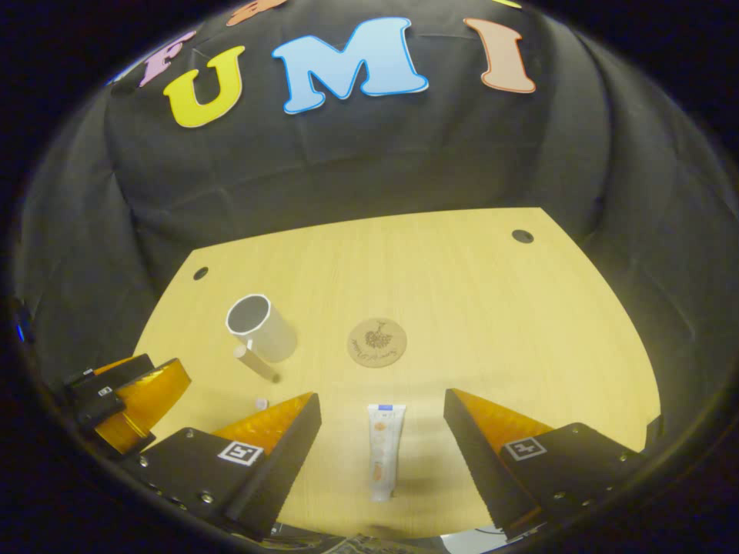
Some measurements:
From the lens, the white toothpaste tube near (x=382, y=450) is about 24.1 cm away.
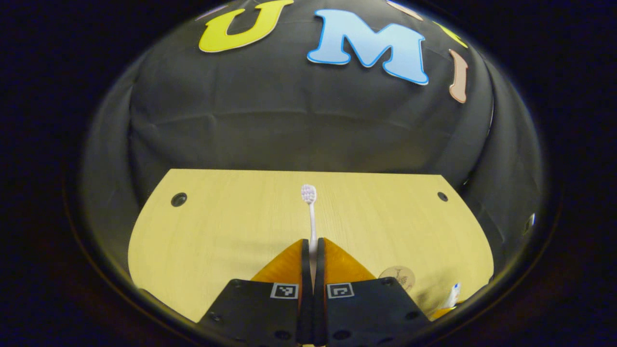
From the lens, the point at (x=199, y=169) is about 45.0 cm away.
